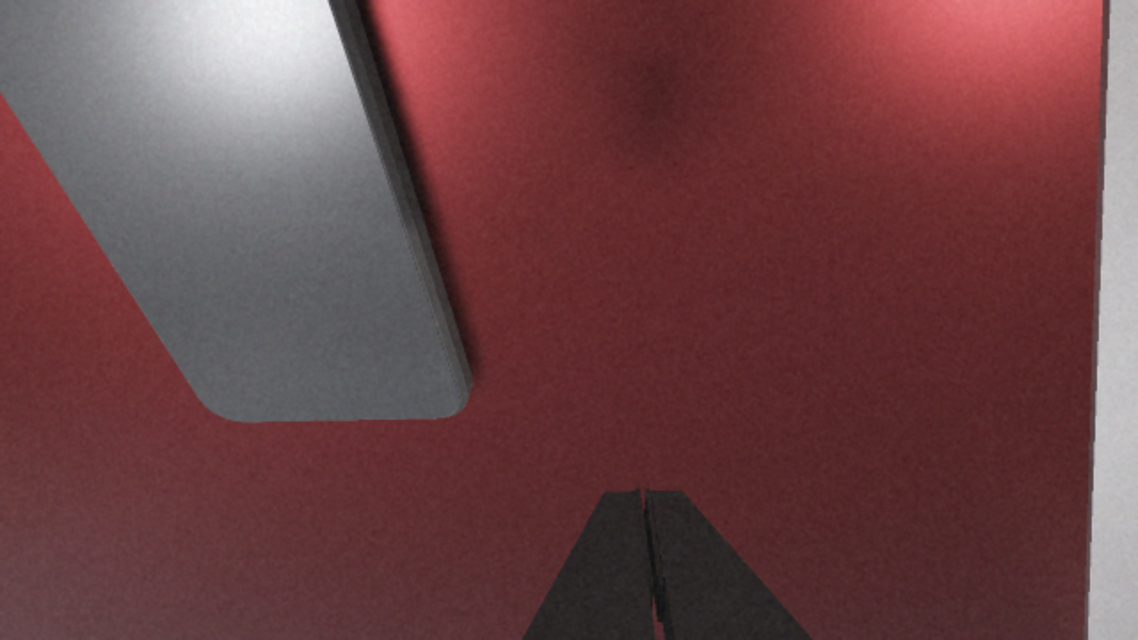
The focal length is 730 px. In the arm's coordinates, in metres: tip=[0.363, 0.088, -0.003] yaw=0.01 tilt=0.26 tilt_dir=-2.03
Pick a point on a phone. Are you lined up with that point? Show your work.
Phone: at (246, 198)
Spot straight below the gripper: (651, 274)
Offset right in the image ~ -0.086 m
Offset up in the image ~ 0.020 m
Image right, in the arm's axes = (cos(yaw), sin(yaw)) = (cos(0.01), sin(0.01)) = (1.000, 0.010)
Image up, in the arm's axes = (-sin(yaw), cos(yaw)) = (-0.010, 1.000)
Move = offset right * image right + offset up * image up = -0.086 * (1.000, 0.010) + 0.020 * (-0.010, 1.000) = (-0.086, 0.019) m
New position = tip + move = (0.363, 0.088) + (-0.086, 0.019) = (0.277, 0.107) m
Distance to move = sqrt((-0.086)**2 + 0.019**2) = 0.088 m
Lined up (within 0.02 m)? 0.088 >= 0.02, so no
